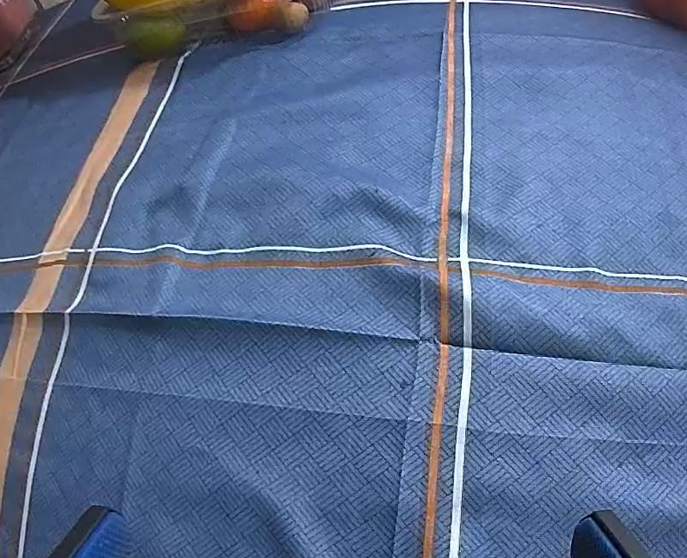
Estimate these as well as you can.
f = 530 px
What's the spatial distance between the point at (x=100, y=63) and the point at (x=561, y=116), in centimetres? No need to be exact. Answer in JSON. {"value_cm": 36}
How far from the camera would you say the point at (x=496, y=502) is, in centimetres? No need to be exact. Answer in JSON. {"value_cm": 18}
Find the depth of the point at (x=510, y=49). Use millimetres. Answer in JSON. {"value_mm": 298}
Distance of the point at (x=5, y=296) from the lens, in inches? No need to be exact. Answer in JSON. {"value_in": 11}
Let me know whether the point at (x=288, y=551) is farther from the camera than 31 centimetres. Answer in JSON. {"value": false}
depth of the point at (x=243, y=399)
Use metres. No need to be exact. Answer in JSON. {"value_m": 0.22}
